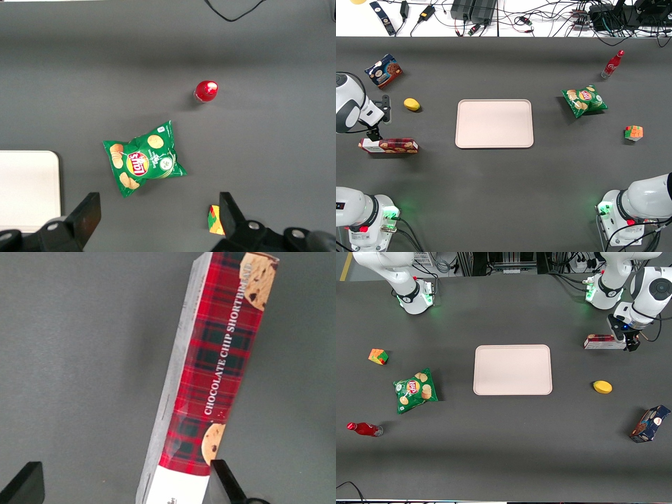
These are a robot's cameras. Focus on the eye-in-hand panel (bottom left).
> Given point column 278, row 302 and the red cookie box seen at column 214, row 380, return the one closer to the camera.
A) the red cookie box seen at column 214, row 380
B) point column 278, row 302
A
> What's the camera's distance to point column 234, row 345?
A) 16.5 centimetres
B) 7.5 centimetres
A
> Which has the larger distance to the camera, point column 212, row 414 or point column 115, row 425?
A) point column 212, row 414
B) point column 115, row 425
B
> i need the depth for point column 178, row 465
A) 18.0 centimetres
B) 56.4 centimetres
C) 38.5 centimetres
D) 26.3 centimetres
A
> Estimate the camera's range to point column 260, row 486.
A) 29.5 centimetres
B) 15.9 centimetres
A
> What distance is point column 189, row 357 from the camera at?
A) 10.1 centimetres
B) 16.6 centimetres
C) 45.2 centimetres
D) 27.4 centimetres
B
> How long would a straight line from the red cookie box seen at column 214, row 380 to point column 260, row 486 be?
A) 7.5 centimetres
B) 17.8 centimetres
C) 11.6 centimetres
B
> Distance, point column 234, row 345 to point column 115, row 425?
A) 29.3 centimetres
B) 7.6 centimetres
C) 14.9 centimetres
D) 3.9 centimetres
C
